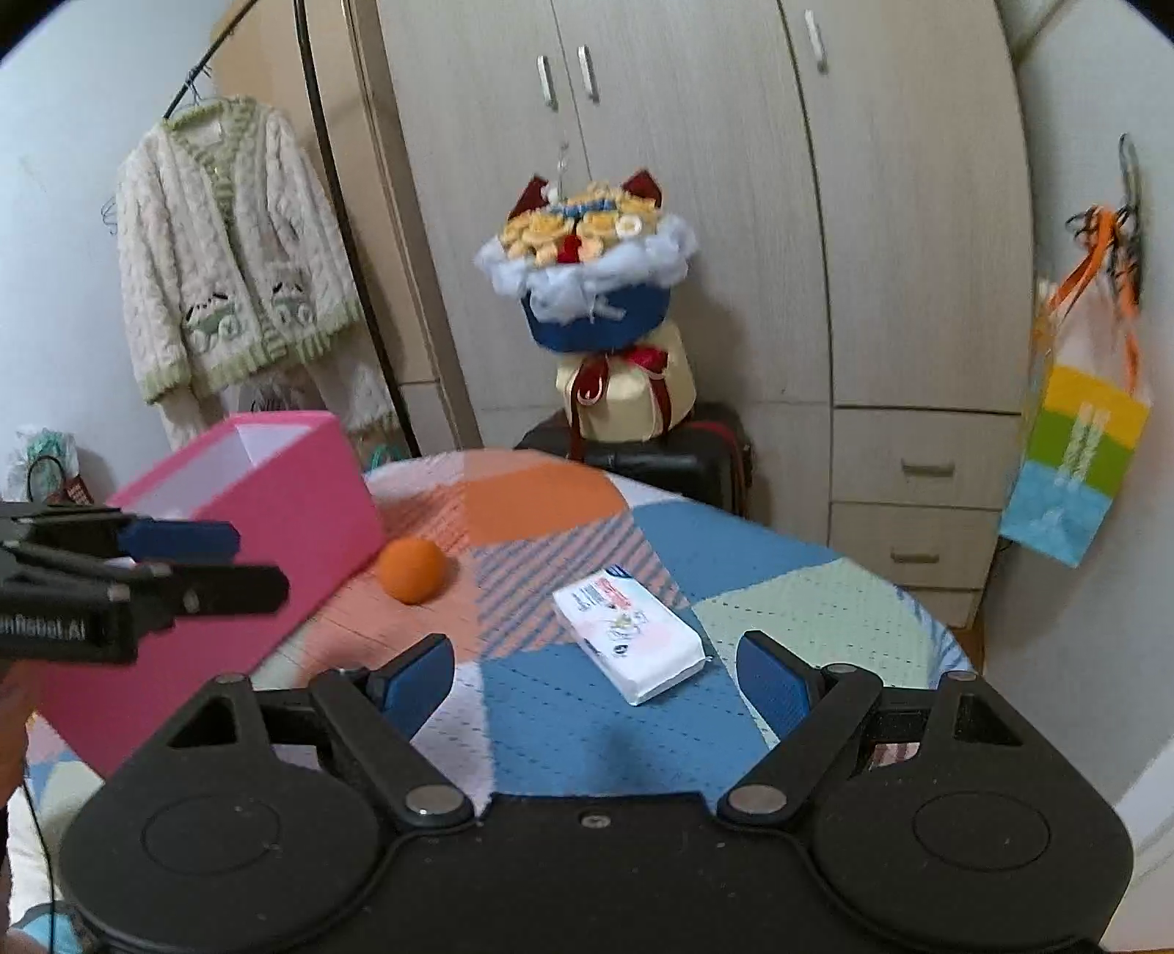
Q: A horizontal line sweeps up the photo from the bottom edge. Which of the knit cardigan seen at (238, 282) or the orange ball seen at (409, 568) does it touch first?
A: The orange ball
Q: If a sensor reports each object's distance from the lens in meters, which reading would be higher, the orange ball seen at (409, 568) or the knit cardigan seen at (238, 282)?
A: The knit cardigan
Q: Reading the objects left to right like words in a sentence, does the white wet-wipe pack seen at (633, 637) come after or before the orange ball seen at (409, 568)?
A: After
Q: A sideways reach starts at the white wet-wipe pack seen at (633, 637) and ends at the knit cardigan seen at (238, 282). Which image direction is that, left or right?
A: Left
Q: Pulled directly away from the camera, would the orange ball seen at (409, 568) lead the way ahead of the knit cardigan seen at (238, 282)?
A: No
